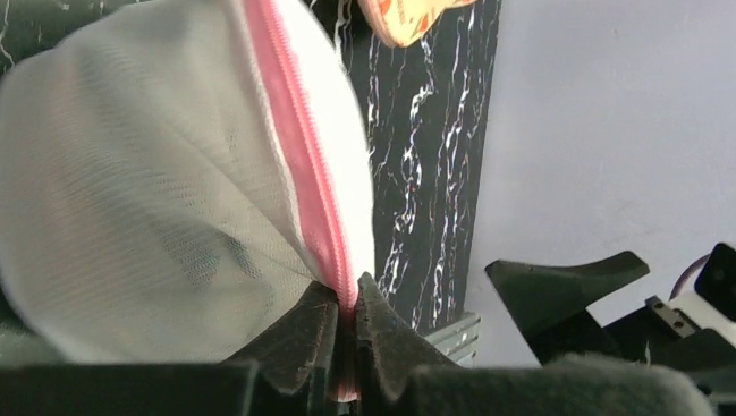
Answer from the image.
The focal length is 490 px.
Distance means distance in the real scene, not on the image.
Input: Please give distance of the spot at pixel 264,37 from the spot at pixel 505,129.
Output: 71.6 centimetres.
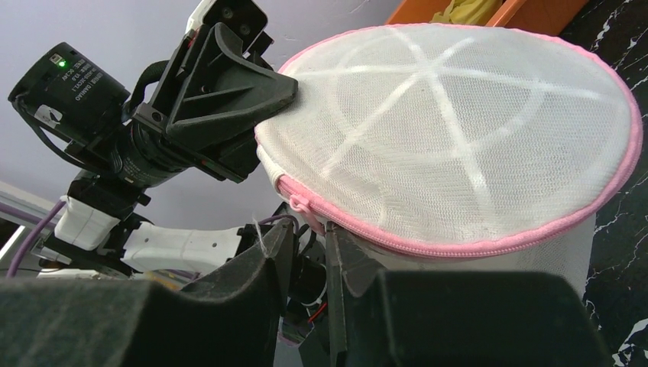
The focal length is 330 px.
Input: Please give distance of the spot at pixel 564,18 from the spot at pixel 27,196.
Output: 88.9 centimetres.
